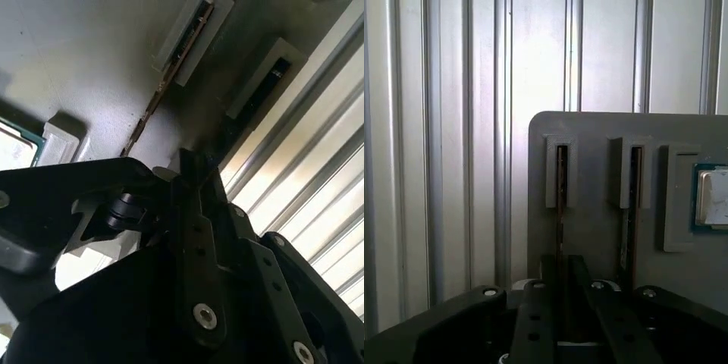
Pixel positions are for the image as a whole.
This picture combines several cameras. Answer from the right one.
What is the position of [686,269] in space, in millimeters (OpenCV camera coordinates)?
(80, 50, 171)

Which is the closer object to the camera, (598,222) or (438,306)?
(438,306)

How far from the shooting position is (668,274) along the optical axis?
171 mm

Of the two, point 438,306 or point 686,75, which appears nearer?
point 438,306

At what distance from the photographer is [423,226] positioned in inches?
6.75

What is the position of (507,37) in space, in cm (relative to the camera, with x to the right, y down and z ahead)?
(-2.1, -7.9, 16.4)

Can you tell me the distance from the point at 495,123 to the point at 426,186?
2.11 inches

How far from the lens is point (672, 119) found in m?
0.16

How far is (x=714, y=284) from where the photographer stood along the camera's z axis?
17.3 centimetres

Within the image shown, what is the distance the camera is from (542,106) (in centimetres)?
16.7

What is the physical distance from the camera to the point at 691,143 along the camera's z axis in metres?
0.16

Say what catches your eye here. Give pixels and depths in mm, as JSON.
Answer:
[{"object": "square silver CPU chip", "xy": [726, 197], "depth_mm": 157}, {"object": "grey holder plate", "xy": [594, 143], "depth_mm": 161}, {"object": "ram", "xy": [560, 192], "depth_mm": 153}]

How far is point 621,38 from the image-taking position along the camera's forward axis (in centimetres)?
16.7

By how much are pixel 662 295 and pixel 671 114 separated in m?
0.10

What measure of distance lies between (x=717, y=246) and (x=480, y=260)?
0.14m

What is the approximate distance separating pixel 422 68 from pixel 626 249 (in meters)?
0.15

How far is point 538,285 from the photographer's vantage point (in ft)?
0.39

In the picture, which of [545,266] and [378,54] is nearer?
[545,266]
